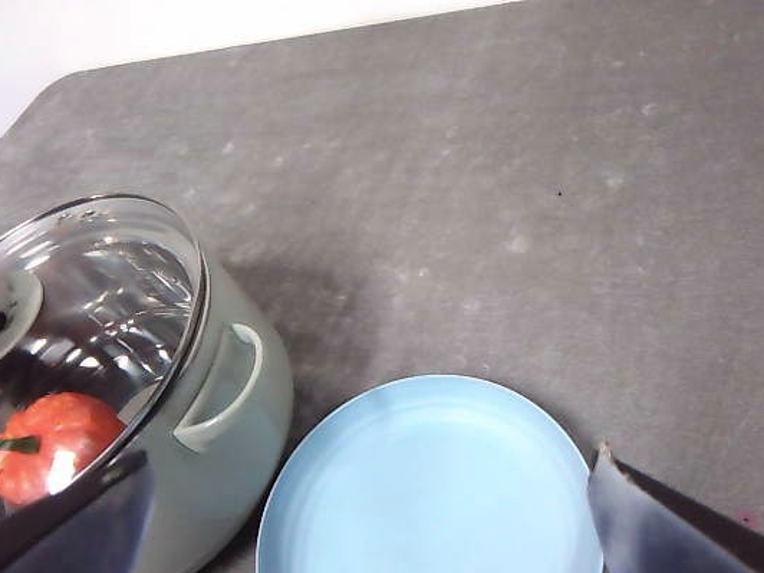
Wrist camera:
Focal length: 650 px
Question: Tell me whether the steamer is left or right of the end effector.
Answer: Left

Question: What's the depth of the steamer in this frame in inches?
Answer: 13.4 inches

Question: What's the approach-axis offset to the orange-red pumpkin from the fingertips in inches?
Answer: 8.8 inches

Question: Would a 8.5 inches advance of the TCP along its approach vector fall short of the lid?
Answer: Yep

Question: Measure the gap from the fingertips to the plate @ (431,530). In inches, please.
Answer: 10.6 inches

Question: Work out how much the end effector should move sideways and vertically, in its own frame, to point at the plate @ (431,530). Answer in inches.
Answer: 1.4 inches to the right, then 6.8 inches down

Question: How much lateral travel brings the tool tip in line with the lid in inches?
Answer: 7.8 inches to the left

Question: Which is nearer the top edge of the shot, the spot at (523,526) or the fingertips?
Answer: The fingertips

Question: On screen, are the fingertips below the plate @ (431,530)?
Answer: Nope

